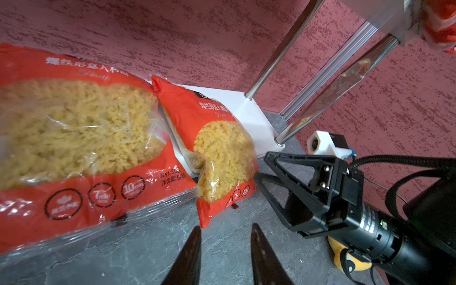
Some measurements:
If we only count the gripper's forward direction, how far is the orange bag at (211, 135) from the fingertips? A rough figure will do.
About 16 centimetres, forward only.
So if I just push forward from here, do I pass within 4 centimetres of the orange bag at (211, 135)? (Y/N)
Y
